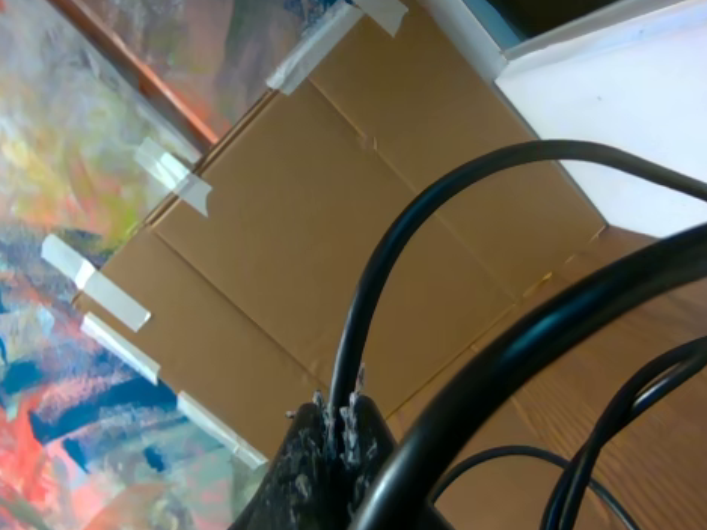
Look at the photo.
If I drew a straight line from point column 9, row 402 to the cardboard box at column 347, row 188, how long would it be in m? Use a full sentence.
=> Point column 9, row 402 and the cardboard box at column 347, row 188 are 0.786 meters apart.
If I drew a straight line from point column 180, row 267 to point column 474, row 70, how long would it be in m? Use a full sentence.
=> Point column 180, row 267 and point column 474, row 70 are 0.629 meters apart.
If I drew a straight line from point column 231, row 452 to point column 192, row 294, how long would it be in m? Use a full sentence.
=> Point column 231, row 452 and point column 192, row 294 are 0.350 meters apart.
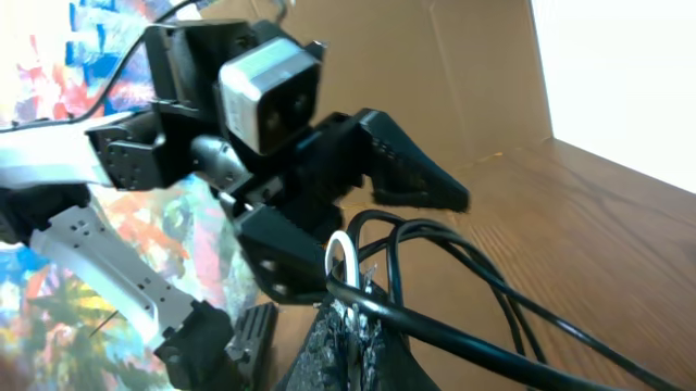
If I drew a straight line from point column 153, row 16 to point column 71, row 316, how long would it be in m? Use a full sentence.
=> Point column 153, row 16 and point column 71, row 316 are 1.022 meters apart.
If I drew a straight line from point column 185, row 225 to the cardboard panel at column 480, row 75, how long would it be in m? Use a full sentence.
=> Point column 185, row 225 and the cardboard panel at column 480, row 75 are 0.909 meters apart.
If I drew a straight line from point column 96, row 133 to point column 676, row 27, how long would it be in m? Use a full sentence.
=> Point column 96, row 133 and point column 676, row 27 are 0.724 meters apart.
